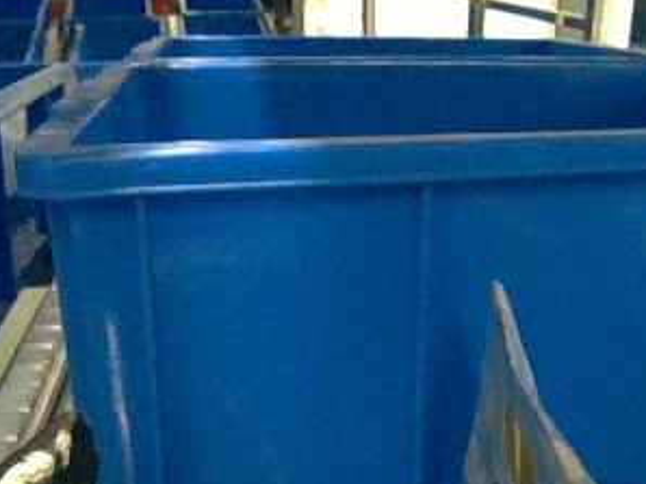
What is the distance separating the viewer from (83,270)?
308 mm

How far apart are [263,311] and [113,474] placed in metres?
0.087

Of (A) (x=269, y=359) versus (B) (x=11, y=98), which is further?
(B) (x=11, y=98)

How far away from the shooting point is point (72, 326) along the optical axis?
0.320m

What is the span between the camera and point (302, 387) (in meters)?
0.333

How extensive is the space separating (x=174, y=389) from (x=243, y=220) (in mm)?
70

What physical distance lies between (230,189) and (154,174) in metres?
0.025

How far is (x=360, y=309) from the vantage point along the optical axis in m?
0.325

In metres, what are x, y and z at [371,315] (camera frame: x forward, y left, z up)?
(0.326, -0.018, -0.028)

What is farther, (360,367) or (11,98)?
(11,98)

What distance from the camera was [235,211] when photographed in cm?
30.6

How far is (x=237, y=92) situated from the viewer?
0.641 metres

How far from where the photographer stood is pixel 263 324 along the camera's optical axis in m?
0.323

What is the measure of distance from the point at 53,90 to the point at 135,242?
582mm

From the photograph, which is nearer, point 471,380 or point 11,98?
point 471,380

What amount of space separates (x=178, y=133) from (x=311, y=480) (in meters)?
0.353

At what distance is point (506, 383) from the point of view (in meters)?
0.226

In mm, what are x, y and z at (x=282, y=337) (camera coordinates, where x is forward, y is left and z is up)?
(325, 15, -36)

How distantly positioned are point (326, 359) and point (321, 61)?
1.226 ft

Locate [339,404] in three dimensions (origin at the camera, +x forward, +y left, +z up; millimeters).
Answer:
(337, -6, -63)

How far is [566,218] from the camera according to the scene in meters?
0.325
